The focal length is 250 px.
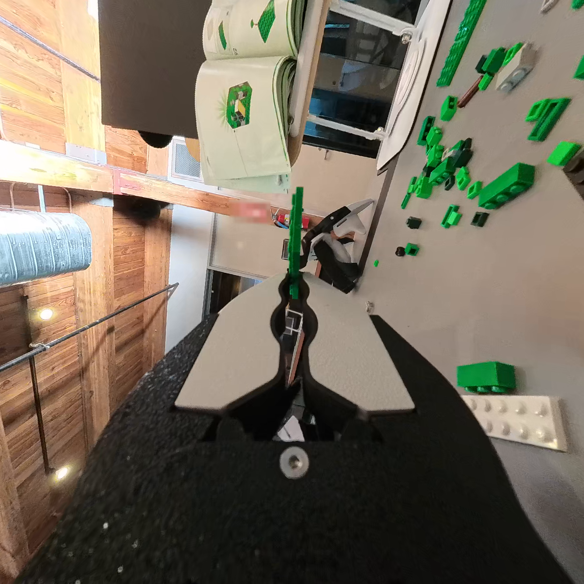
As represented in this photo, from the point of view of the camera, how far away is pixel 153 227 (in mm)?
3892

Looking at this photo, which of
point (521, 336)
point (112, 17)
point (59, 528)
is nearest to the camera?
point (59, 528)

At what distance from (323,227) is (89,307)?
362.2 cm

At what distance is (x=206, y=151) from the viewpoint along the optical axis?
1.449 feet

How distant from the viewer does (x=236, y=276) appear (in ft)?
13.765

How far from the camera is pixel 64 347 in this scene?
2.972 metres

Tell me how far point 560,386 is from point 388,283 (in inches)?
7.61

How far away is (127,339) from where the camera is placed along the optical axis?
13.415ft

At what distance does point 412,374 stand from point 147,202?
14.516ft

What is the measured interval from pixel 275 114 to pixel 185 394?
38.4 centimetres

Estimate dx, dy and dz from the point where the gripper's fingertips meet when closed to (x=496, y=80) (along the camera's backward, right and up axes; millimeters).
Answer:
(-17, 133, 130)

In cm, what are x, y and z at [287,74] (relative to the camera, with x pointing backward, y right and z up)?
(-33.7, -0.6, 29.9)

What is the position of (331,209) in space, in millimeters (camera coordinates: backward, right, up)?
(-3699, 590, 1251)

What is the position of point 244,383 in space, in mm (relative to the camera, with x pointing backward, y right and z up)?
(-69, -13, -26)

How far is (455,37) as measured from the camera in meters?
0.248

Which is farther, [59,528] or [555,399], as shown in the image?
[555,399]

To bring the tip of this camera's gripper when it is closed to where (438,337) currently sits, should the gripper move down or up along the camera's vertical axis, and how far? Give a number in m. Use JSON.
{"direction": "down", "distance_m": 0.039}

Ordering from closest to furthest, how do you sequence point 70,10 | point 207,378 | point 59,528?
point 59,528 < point 207,378 < point 70,10

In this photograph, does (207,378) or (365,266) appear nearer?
(207,378)

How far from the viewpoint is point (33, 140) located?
7.160 feet

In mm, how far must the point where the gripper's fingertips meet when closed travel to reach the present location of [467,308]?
100

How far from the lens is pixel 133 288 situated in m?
3.966

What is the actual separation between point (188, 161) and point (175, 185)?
143.1 centimetres

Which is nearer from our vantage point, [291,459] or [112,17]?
[291,459]

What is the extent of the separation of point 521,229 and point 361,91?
4163 mm

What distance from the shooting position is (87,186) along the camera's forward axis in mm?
2197

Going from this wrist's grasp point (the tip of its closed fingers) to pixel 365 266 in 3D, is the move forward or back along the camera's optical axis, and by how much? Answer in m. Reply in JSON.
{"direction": "forward", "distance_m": 0.251}
